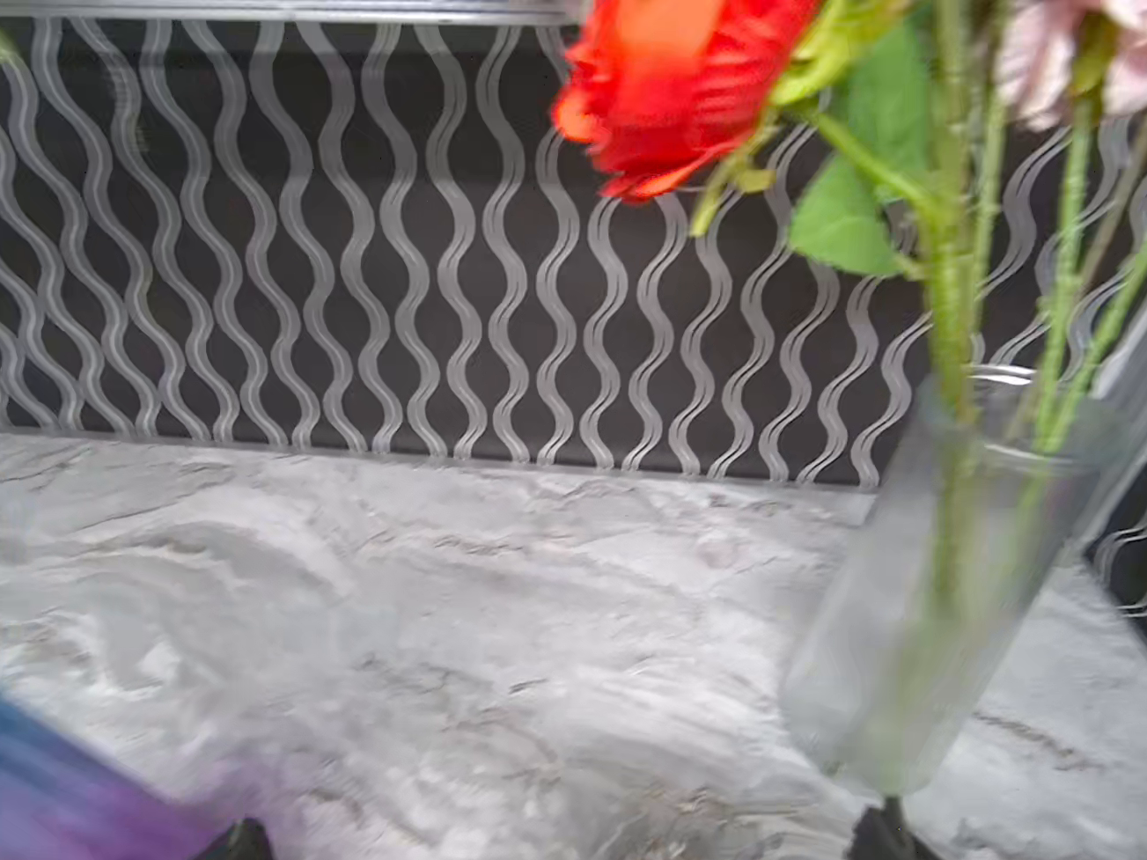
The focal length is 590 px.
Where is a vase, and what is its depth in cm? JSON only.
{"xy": [977, 508], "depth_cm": 22.7}
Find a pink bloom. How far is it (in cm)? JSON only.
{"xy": [1042, 75], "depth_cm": 19.8}
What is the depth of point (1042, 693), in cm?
36.4
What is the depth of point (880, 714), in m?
0.293
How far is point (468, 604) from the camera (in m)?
0.416
